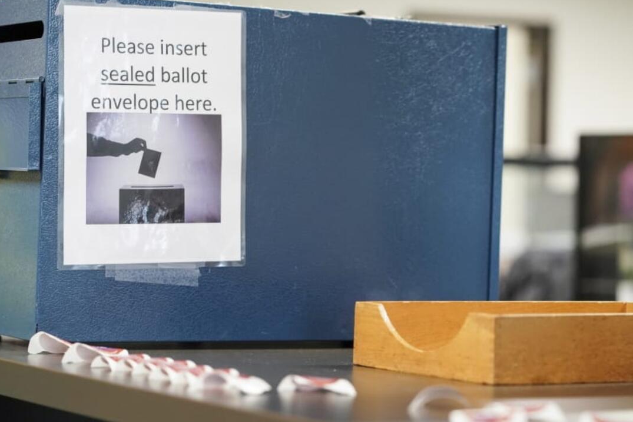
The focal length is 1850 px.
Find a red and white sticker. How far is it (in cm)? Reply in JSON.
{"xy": [316, 384], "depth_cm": 165.1}
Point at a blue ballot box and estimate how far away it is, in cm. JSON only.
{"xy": [245, 154], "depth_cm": 201.2}
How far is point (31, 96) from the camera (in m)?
1.938
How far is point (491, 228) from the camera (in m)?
2.172
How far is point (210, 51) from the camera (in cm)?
200.4
